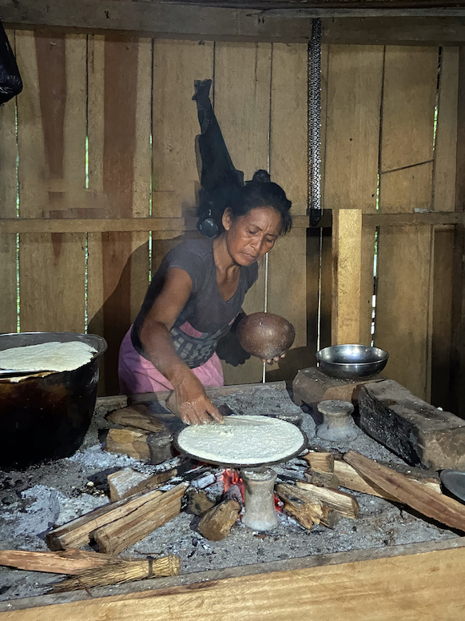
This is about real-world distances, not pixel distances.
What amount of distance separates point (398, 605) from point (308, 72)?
3248mm

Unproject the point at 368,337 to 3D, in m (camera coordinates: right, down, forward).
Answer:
(1.01, 0.19, 4.40)

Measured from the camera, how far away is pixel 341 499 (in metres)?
1.92

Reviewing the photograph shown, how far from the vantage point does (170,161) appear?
380cm

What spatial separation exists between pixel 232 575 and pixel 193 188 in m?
2.77

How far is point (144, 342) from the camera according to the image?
2785 mm

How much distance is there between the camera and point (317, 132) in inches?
154

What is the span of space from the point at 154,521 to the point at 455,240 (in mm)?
3348

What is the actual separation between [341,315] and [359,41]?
1949mm

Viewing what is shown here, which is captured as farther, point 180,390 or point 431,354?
point 431,354

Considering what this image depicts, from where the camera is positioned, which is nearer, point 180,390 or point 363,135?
point 180,390

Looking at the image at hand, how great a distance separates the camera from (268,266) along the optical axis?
13.5 feet

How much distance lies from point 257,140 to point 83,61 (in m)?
1.24

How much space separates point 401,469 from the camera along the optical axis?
7.15 feet

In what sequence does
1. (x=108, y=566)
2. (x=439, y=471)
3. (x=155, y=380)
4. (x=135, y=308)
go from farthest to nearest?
(x=135, y=308) > (x=155, y=380) > (x=439, y=471) > (x=108, y=566)

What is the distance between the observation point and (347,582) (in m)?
1.60

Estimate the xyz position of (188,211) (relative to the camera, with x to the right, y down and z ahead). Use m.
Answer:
(-0.29, -0.66, 3.85)

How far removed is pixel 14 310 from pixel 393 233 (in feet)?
8.83

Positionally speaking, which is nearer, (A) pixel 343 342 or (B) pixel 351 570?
(B) pixel 351 570

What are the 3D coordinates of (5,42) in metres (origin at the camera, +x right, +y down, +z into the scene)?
(-1.32, -1.56, 3.25)

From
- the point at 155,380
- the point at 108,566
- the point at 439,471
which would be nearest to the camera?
the point at 108,566

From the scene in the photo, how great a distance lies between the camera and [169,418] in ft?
8.44

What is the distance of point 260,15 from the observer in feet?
11.9
